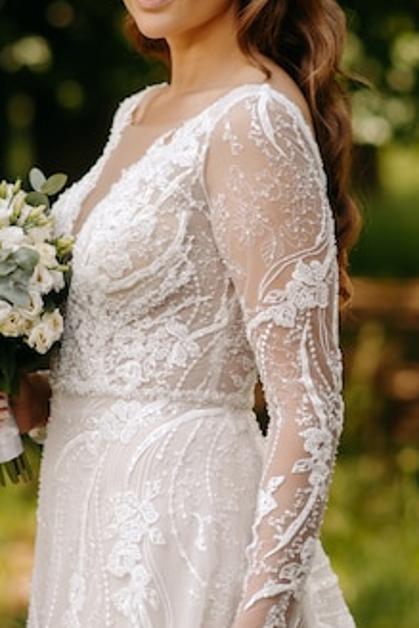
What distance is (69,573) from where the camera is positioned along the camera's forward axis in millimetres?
2875

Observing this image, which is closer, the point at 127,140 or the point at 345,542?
the point at 127,140

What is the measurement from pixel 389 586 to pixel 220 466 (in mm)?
4559

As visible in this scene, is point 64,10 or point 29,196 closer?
point 29,196

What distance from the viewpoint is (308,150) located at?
2660 mm

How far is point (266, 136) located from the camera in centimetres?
263

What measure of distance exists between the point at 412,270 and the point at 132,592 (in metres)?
15.7

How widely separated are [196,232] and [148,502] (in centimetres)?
44

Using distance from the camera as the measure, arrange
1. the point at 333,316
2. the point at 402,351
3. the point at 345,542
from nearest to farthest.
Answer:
the point at 333,316 → the point at 345,542 → the point at 402,351

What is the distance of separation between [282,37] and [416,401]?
30.3 feet

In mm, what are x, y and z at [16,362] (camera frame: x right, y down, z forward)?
(-318, 80, 2823)

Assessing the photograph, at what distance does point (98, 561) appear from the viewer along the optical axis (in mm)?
2807

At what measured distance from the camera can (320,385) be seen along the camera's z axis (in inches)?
104

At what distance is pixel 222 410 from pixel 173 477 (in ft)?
0.46

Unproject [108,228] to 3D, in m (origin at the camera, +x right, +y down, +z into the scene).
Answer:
(-0.17, -0.14, 2.80)

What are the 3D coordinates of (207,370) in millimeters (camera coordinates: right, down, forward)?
(-3, 91, 2787)

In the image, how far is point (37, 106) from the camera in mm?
12067

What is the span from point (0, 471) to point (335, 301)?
775mm

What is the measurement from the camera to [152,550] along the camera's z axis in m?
2.76

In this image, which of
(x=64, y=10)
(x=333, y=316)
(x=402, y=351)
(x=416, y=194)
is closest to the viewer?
(x=333, y=316)

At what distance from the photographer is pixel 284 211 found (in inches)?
103

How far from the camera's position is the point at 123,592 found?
2.77 m

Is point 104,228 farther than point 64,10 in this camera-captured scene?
No
